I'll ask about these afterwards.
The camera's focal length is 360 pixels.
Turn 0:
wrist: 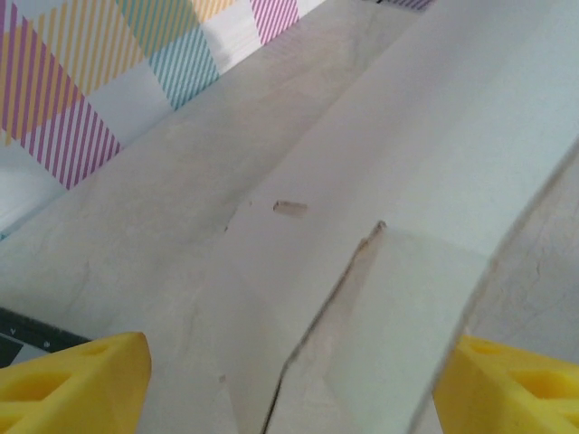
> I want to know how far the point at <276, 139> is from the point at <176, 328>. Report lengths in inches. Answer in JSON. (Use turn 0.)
{"value_in": 9.5}
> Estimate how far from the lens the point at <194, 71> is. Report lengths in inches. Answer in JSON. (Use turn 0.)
{"value_in": 19.5}
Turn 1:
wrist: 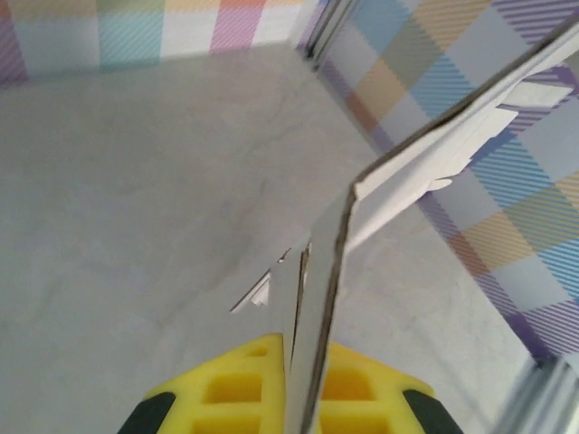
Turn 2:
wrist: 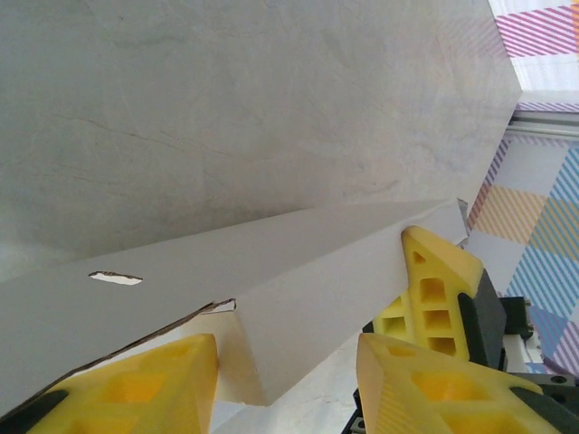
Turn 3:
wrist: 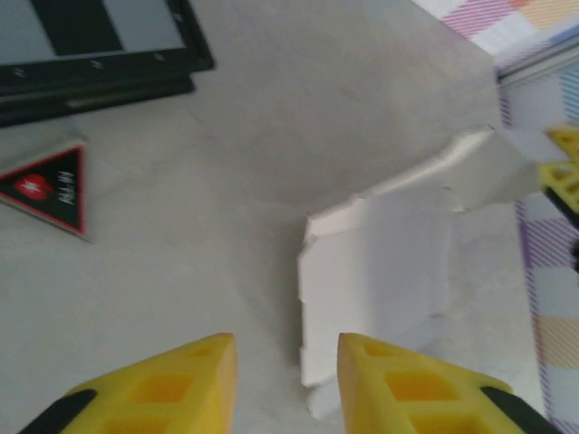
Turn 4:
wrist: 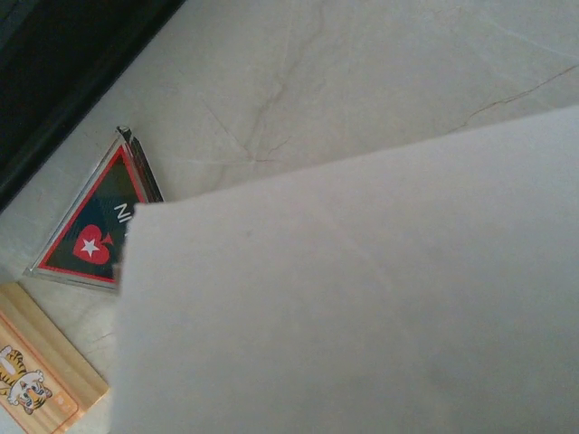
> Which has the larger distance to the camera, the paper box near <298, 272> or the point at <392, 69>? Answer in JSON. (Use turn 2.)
{"value": "point at <392, 69>"}
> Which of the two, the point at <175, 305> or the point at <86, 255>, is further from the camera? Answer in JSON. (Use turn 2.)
{"value": "point at <86, 255>"}
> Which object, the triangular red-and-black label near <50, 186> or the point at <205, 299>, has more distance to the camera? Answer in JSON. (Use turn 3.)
{"value": "point at <205, 299>"}
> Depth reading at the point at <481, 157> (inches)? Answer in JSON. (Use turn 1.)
{"value_in": 23.1}
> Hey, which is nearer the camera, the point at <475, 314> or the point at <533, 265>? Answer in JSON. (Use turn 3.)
{"value": "point at <475, 314>"}
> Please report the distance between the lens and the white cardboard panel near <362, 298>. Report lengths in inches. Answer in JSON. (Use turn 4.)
{"value_in": 4.6}
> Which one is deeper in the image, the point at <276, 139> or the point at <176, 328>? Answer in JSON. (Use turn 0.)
{"value": "point at <276, 139>"}
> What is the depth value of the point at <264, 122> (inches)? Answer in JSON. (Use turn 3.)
{"value_in": 12.8}
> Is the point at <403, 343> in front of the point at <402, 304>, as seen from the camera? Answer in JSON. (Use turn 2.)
{"value": true}
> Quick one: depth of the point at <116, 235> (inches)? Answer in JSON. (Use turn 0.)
{"value_in": 15.3}
